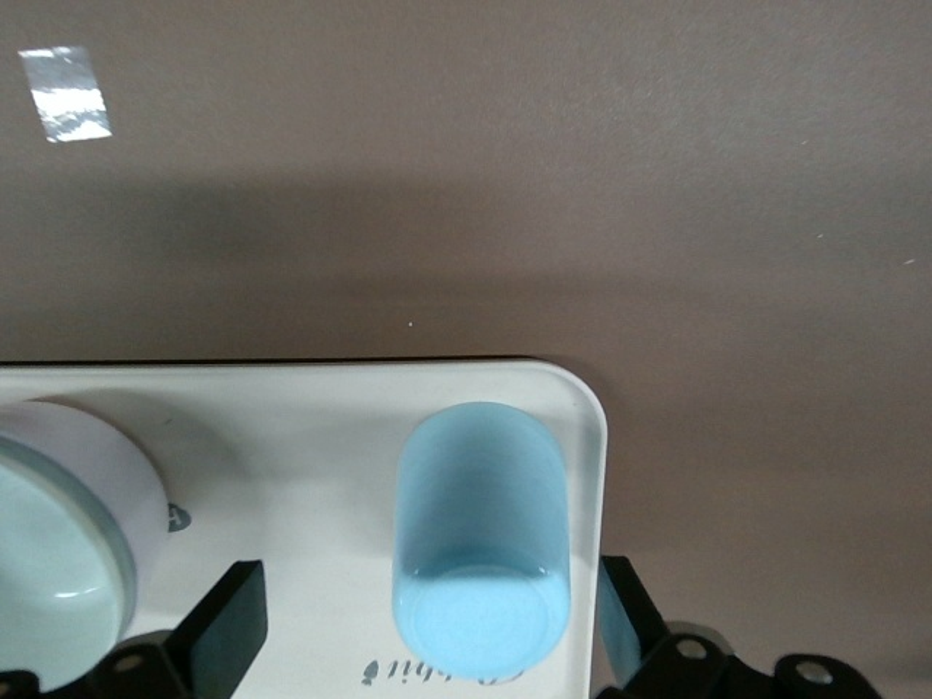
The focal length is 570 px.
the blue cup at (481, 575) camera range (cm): 17
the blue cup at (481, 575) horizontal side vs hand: right
